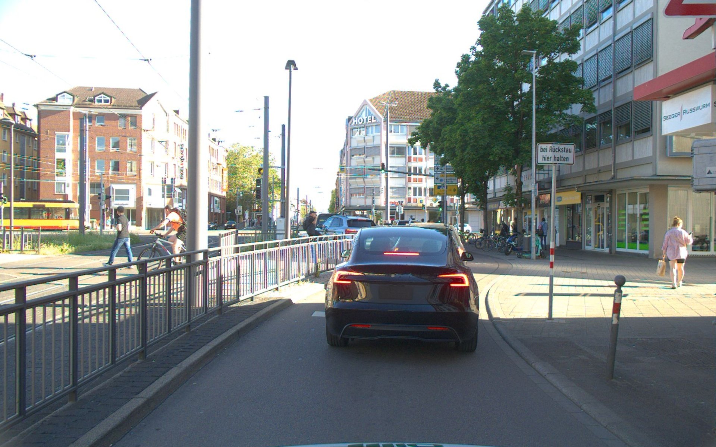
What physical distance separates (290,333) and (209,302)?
1.16 metres

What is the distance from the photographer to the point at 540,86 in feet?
94.5

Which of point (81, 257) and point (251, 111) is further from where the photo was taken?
point (251, 111)

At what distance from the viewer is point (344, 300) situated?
6817 mm

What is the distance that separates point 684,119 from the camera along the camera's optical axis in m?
8.81

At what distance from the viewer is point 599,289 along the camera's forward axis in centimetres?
1382

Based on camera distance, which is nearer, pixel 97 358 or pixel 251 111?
pixel 97 358

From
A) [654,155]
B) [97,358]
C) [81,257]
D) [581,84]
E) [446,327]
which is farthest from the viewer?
[581,84]

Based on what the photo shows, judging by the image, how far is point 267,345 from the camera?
735cm

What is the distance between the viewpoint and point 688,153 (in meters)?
25.1

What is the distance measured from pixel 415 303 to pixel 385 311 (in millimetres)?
343

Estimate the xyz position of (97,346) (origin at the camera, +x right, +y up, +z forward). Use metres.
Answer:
(-2.17, -0.99, 4.91)

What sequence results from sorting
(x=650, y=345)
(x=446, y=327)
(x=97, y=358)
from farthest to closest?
(x=650, y=345) → (x=446, y=327) → (x=97, y=358)

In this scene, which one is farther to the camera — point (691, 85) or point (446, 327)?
point (691, 85)

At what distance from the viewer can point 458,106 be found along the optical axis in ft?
103

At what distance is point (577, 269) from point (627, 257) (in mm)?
7330

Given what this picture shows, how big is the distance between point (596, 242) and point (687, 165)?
7352 millimetres

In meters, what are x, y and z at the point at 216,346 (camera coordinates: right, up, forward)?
(-1.66, -1.36, 6.78)

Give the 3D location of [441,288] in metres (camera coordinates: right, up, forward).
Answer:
(0.85, -0.71, 6.54)

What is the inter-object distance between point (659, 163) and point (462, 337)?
22420mm

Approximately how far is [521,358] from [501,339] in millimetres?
1128

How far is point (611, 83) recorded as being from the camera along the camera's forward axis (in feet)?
98.3

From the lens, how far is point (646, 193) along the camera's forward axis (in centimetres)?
2951
